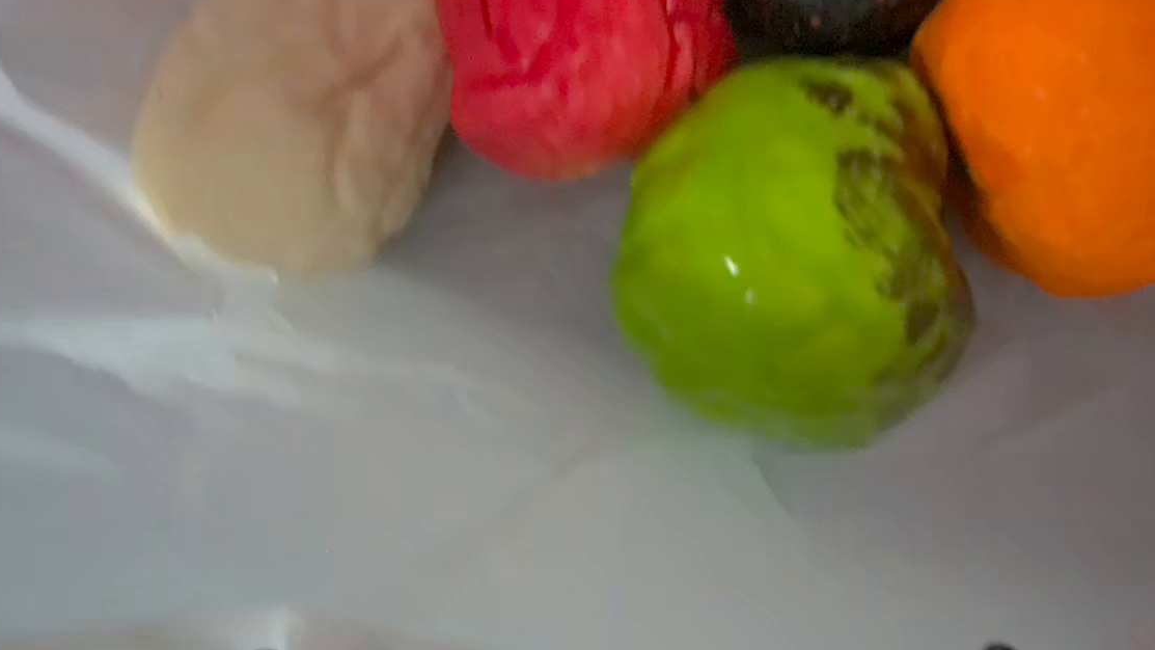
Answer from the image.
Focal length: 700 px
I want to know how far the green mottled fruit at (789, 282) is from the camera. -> Approximately 13.4 cm
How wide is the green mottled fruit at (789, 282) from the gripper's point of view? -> Approximately 6.7 cm
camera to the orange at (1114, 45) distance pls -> Approximately 12.9 cm
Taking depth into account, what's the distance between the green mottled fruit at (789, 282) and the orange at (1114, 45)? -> Approximately 7.2 cm
